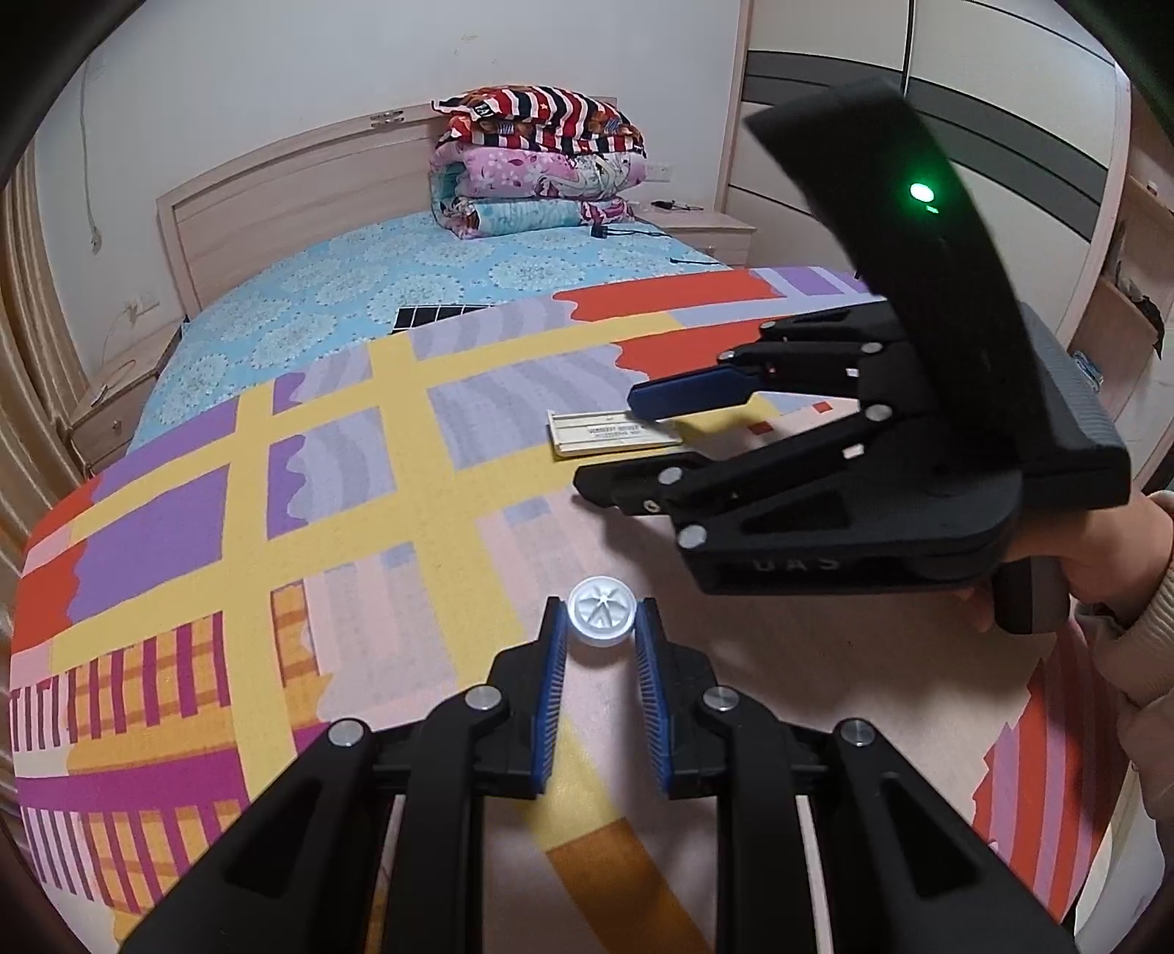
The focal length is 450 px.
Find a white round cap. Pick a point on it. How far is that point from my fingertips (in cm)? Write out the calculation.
Where the fingertips would meet: pixel (599, 619), depth ≈ 13.1 cm
White round cap: pixel (601, 604), depth ≈ 12.4 cm
Forward = object depth - fingertip depth = 12.4 - 13.1 = -0.7 cm
Right of the fingertips ≈ 0.1 cm
Down from the fingertips ≈ -0.6 cm
Total distance = sqrt(forward^2 + right^2 + down^2) = sqrt((-0.7)^2 + 0.1^2 + (-0.6)^2) = 0.9 cm
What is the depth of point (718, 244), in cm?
163.8
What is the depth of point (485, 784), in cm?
6.4
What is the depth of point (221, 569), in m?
0.136
